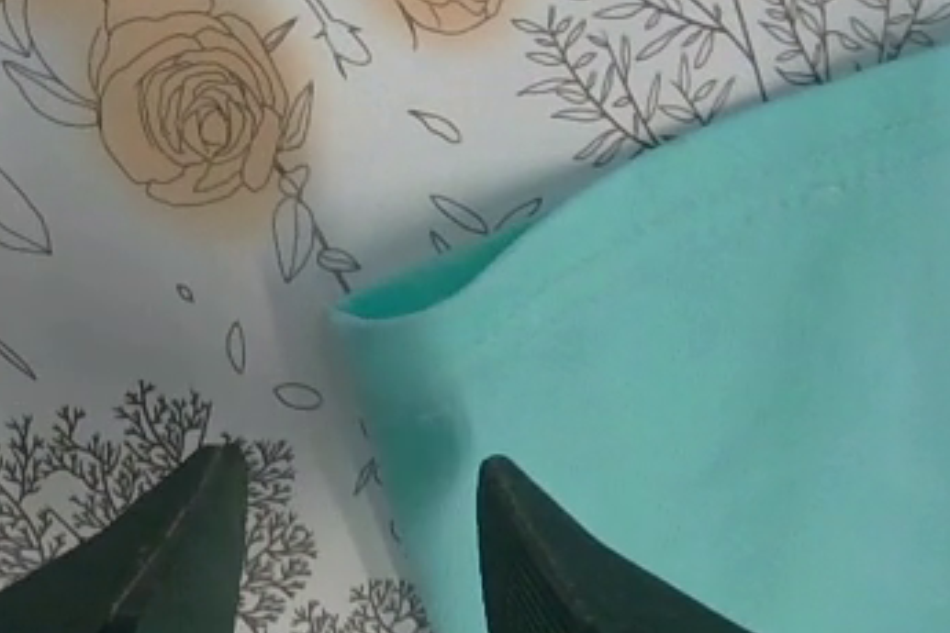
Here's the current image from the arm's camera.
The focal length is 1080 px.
**Question:** gripper pushed 0.02 meters where it points... still short of the teal cloth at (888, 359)? Format: JSON
**Answer:** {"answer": true}

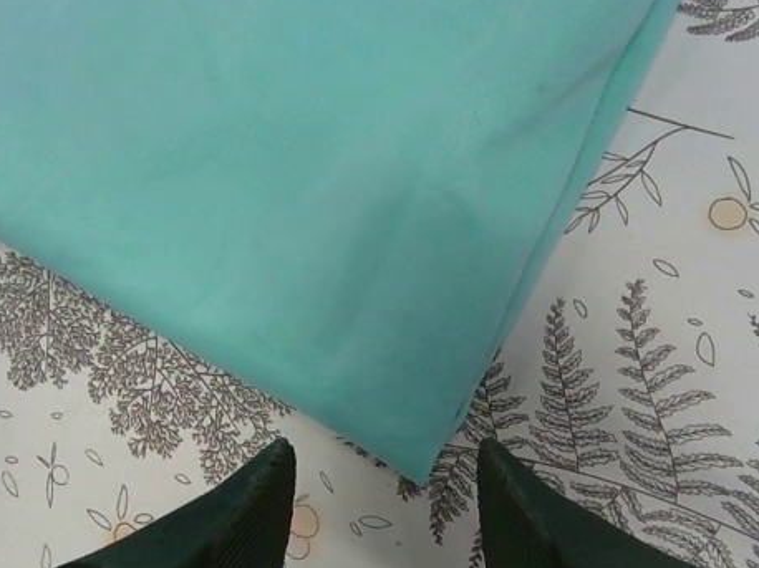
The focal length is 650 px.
**Question:** gripper pushed 0.05 meters where it points... still short of the teal fabric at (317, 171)? Format: JSON
**Answer:** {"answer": true}

